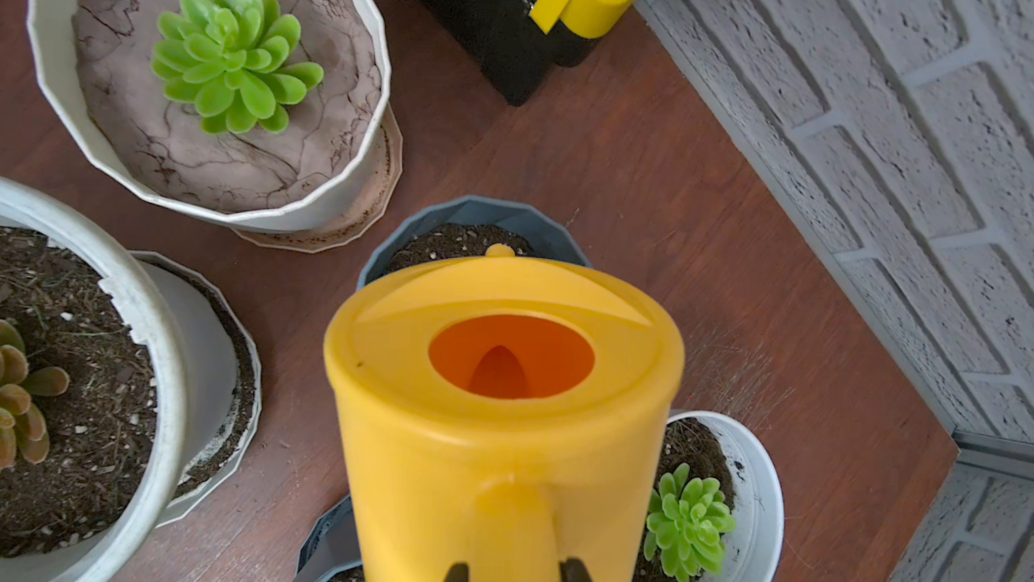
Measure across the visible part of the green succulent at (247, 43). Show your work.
Physical size ≈ 5.9 cm
Edge pixels: (193, 105), (279, 7)
Apparent size = √((279 - 193)² + (105 - 7)²) = 130 px
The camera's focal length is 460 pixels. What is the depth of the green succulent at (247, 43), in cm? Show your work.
Distance = focal length · physical size / apparent size = 460 · 5.9 / 130 = 20.9 cm
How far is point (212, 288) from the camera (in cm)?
29.2
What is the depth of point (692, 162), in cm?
41.4
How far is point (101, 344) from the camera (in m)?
0.21
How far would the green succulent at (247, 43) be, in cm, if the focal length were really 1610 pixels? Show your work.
Distance = focal length · physical size / apparent size = 1610 · 5.9 / 130 = 73.1 cm
